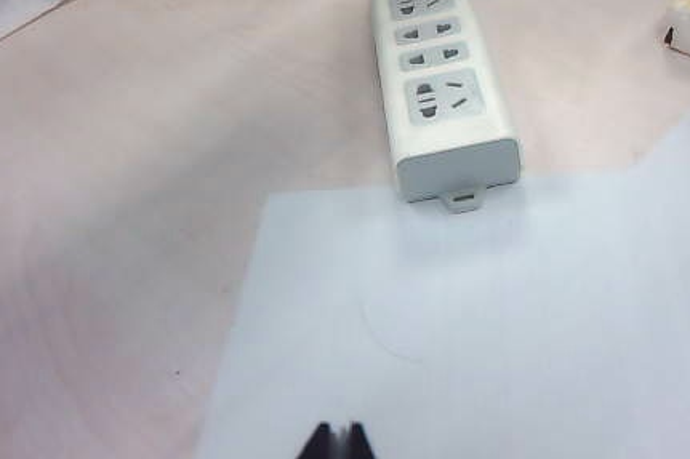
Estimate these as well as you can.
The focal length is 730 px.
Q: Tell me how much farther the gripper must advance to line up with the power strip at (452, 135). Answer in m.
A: Approximately 0.211 m
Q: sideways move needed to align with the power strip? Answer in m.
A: Right by 0.024 m
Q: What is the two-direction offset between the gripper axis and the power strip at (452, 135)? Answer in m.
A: Right by 0.024 m / down by 0.078 m
